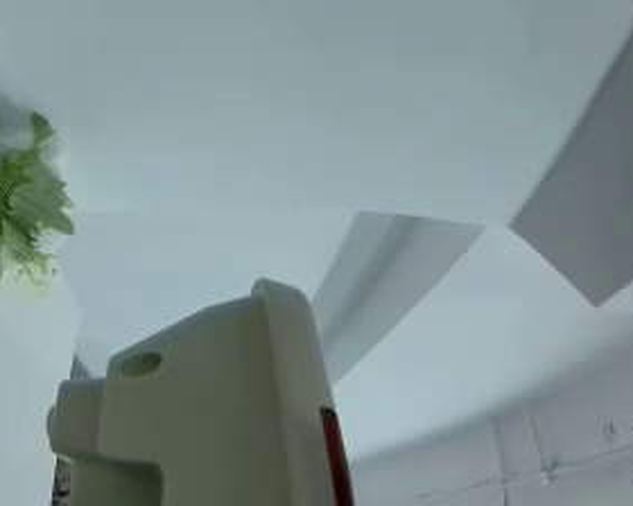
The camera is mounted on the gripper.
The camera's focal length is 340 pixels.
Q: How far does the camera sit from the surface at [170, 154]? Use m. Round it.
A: Looks like 0.36 m.
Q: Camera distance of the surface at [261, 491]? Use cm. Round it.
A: Around 6 cm.
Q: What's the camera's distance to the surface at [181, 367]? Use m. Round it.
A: About 0.08 m.
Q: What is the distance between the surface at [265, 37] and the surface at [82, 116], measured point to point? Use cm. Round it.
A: Best guess: 19 cm.
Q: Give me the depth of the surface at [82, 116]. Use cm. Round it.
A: Approximately 29 cm.
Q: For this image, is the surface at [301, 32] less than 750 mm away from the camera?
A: yes
